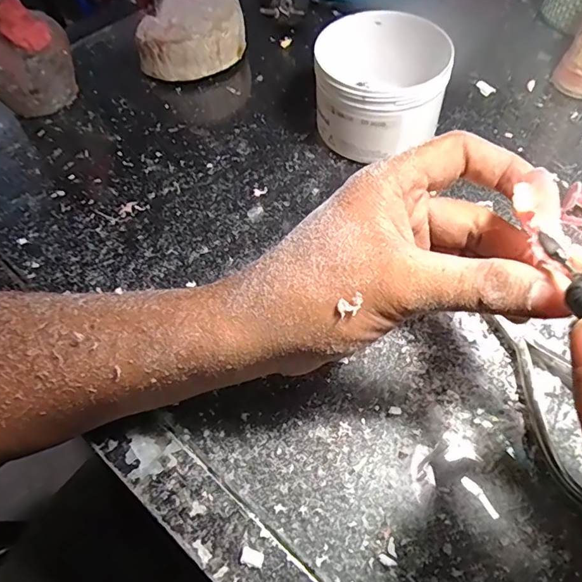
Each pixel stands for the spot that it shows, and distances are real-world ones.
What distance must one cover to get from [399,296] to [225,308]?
0.071 metres

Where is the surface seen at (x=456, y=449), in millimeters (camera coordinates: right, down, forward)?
(85, 81, 233)

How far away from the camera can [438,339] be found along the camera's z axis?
26.8 cm

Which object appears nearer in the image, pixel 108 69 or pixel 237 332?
pixel 237 332

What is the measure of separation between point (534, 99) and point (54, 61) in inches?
14.74

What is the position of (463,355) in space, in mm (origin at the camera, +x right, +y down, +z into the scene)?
(99, 37, 262)

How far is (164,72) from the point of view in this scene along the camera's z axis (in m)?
0.402

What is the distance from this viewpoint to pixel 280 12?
16.97 inches

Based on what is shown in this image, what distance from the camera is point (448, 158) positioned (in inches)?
8.13

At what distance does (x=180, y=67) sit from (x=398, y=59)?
0.173 meters

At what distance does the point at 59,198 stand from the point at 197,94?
142mm

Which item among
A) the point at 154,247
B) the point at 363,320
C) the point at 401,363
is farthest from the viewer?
the point at 154,247

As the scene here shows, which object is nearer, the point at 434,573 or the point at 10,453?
the point at 434,573

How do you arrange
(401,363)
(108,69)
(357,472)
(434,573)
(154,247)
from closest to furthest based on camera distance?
(434,573)
(357,472)
(401,363)
(154,247)
(108,69)

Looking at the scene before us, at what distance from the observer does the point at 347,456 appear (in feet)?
0.771

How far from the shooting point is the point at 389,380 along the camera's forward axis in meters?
0.257

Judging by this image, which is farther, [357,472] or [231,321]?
[357,472]

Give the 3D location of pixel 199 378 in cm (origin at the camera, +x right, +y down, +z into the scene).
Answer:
(-3.9, 3.8, 20.5)

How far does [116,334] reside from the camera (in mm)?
204

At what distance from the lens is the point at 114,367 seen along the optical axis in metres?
0.201

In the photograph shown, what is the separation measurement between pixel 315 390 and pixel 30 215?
0.239 metres

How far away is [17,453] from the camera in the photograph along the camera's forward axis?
23.4 cm

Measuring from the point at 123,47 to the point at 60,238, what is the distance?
0.212m
